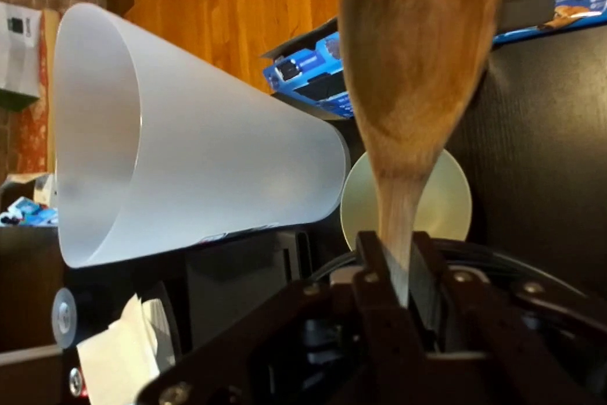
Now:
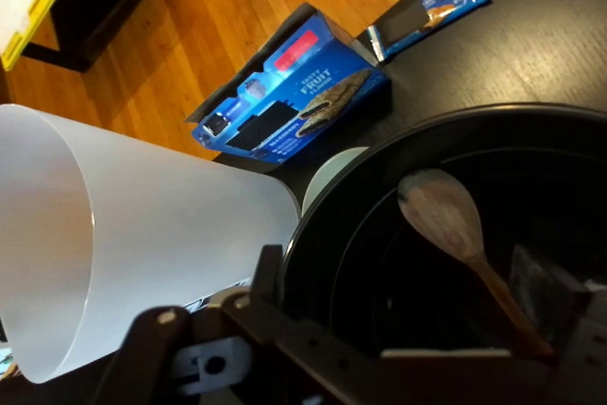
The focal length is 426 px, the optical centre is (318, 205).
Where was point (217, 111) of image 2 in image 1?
[292, 58]
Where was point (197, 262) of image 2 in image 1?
[228, 202]
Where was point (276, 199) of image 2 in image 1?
[329, 149]
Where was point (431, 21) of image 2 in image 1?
[555, 20]
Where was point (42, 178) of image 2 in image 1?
[116, 76]
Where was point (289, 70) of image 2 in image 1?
hidden
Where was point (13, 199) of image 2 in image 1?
[87, 88]
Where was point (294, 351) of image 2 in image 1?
on the gripper
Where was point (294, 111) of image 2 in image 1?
hidden
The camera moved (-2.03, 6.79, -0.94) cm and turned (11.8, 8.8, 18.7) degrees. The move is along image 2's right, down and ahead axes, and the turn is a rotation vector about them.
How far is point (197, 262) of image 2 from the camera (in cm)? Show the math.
Same point in image 1: (228, 202)
Lens distortion: small
Corrected for the turn = (228, 202) rotated by (-11.8, -8.8, -18.7) degrees = (173, 334)
Parallax in y = 334 - 262 = 72 px
Pixels from centre = 334 - 205 = 129 px
Depth = (focal length × move down - pixels from centre × move ahead) / parallax = (426 × 6.79 - 129 × (-0.94)) / 72 = (2892.54 - (-121.26)) / 72 = 3013.8 / 72 = 41.9 cm
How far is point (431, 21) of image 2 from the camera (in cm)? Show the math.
Same point in image 1: (555, 20)
Lens distortion: small
Corrected for the turn = (555, 20) rotated by (-11.8, -8.8, -18.7) degrees = (415, 77)
Parallax in y = 77 - 21 = 56 px
Pixels from centre = 77 - 205 = -128 px
Depth = (focal length × move down - pixels from centre × move ahead) / parallax = (426 × 6.79 - (-128) × (-0.94)) / 56 = (2892.54 - 120.32) / 56 = 2772.22 / 56 = 49.5 cm
